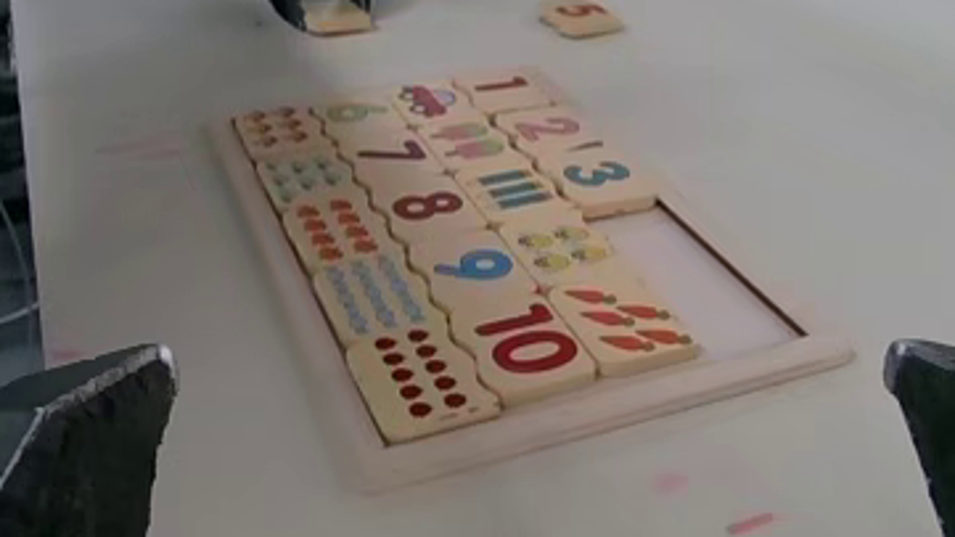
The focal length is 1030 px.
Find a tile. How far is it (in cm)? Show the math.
Pixel: (419, 384)
Opposite edges: (362, 398), (474, 366)
Size in pixels = sqrt((474 - 362)**2 + (398 - 366)**2) = 116 px
Actual size ~ 2.8 cm
Depth = focal length * actual size / size in pixels = 1030 * 2.8 / 116 = 24.9 cm
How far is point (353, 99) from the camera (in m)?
0.386
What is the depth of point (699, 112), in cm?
37.6
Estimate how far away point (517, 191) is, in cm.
32.4
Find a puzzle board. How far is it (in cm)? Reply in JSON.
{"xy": [501, 289], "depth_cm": 28.0}
